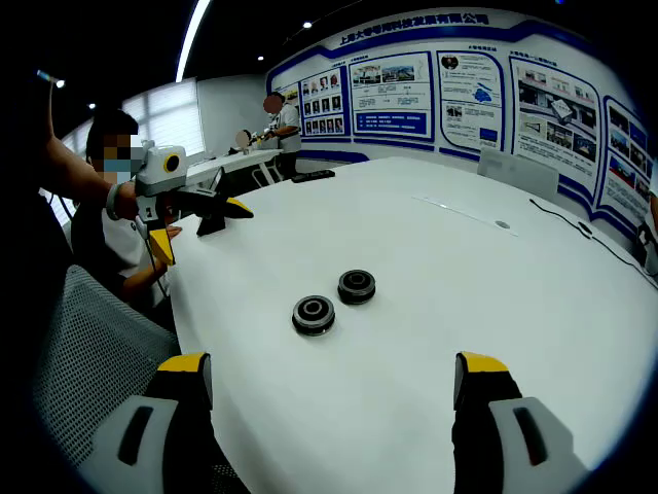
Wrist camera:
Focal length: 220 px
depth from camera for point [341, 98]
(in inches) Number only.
96.1
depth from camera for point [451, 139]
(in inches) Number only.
67.9
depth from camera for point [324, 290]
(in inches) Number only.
10.3
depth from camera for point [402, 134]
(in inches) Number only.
83.4
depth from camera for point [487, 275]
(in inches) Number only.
10.1
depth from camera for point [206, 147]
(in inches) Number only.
129.3
